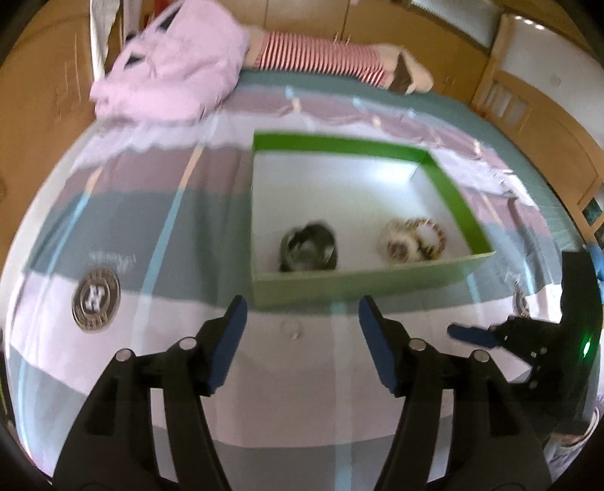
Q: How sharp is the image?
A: Somewhat soft and blurry
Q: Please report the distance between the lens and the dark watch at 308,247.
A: around 24.8 cm
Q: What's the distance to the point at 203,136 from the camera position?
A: around 38.1 cm
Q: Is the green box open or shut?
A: Open at the top
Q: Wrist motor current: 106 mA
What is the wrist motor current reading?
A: 106 mA
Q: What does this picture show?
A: A robot gripper is held over a bed with a striped sheet, where a green box holds a dark rounded item and a beaded loop, with pink fabric and a striped item near the far end.
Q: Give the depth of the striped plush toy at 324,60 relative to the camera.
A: around 72.8 cm
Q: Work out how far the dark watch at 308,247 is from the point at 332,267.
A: around 3.6 cm
